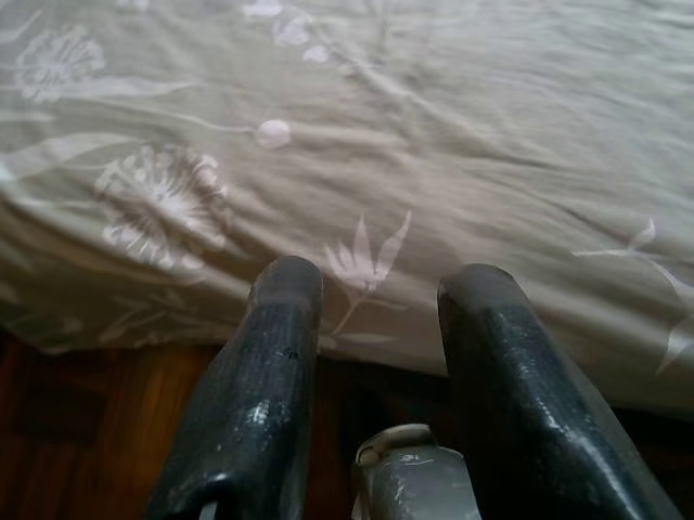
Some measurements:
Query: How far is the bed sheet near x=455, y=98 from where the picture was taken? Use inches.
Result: 10.8 in
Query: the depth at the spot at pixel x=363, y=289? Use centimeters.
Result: 25.7 cm
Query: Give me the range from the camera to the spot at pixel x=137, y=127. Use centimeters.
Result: 26.8 cm
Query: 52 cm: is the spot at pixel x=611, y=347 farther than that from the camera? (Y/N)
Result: N
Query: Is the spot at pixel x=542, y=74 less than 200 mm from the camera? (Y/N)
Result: N
